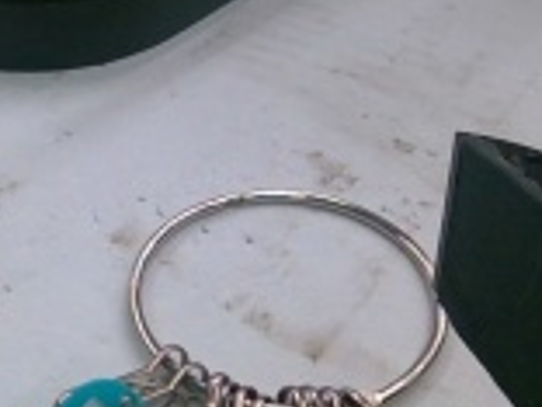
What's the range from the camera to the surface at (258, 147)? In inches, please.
10.7 in.

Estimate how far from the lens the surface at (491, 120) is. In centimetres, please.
29.3 cm.

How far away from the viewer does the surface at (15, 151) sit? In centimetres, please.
26.1 cm.

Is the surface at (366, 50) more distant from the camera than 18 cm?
Yes.

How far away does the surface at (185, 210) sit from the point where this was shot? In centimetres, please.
24.0 cm.

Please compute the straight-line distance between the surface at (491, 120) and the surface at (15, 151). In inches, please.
6.9 in.

